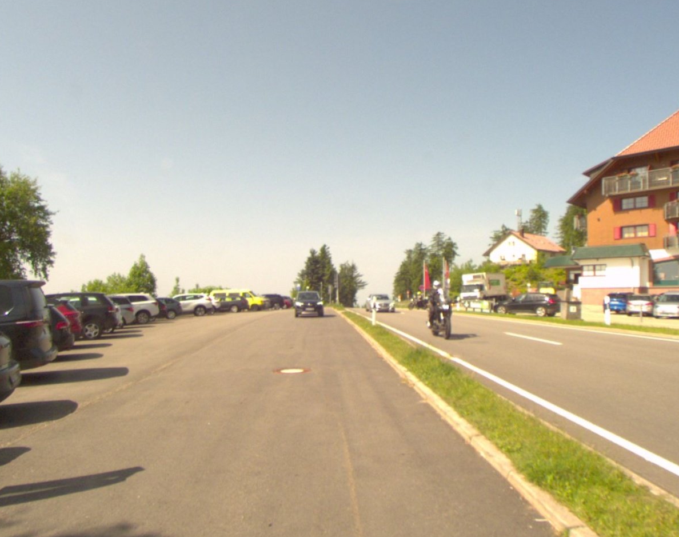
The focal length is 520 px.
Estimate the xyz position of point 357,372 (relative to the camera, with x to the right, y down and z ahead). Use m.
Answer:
(0.33, 2.11, 10.38)

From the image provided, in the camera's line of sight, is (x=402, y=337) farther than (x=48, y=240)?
No

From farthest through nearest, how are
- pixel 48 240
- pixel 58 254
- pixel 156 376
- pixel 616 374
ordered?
pixel 58 254
pixel 48 240
pixel 156 376
pixel 616 374

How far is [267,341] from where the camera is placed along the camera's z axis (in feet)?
55.6

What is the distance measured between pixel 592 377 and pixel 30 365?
32.7 feet

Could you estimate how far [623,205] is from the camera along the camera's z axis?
54.1m

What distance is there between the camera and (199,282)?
58.6 metres

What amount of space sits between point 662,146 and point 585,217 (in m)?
9.96

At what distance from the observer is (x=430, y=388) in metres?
7.85

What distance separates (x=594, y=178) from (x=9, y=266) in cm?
5210

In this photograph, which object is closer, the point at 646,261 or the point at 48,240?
the point at 48,240

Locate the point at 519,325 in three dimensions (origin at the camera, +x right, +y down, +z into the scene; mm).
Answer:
(7633, 2507, 22505)

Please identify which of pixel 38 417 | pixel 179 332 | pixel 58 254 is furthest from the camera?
pixel 58 254

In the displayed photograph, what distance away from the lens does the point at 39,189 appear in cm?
2666

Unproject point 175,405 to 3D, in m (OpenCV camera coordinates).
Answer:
(-2.46, 2.06, 7.61)

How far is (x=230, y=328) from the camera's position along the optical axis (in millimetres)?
22386

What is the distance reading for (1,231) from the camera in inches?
1041

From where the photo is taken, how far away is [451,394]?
24.2 ft

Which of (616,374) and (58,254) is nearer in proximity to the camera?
(616,374)

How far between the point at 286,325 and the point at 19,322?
50.5ft

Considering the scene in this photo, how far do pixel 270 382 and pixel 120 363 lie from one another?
494 cm

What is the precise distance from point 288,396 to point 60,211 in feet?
80.8

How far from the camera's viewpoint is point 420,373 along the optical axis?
9190 millimetres
